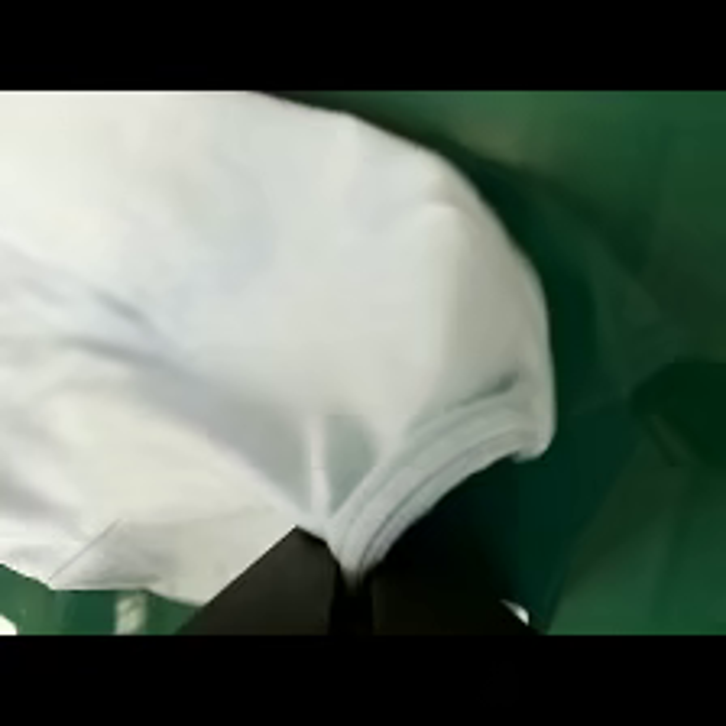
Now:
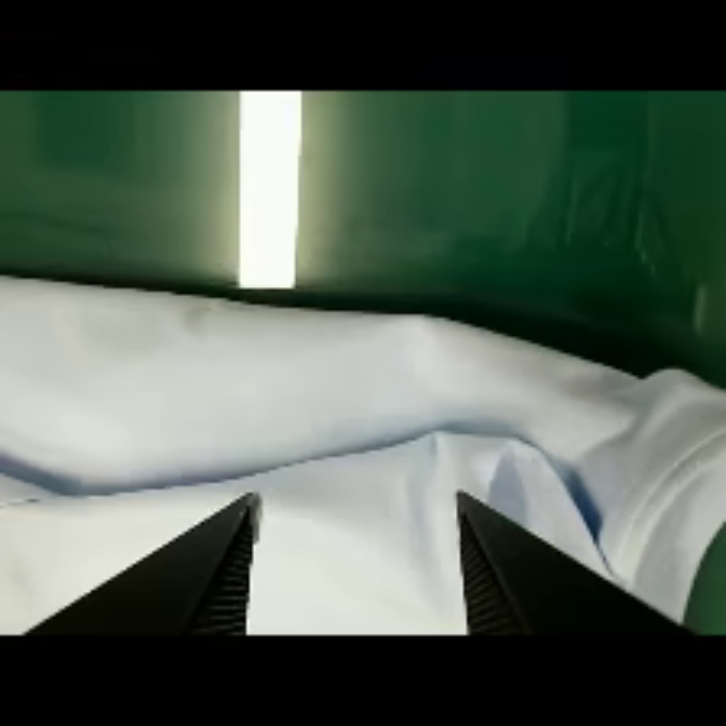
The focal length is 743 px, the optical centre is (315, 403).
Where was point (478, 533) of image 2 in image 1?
on the gripper
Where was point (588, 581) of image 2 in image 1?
on the gripper
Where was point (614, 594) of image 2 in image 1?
on the gripper
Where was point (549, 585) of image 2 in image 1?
on the gripper
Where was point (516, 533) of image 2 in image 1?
on the gripper
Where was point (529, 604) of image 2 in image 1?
on the gripper
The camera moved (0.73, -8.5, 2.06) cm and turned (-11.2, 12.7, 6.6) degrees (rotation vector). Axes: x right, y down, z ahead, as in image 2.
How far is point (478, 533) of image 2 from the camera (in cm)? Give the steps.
In image 1: it moves with the camera, so can't triangulate
Estimated depth ~ 14.1 cm
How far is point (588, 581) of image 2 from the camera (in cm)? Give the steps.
In image 1: it moves with the camera, so can't triangulate
Estimated depth ~ 11.8 cm
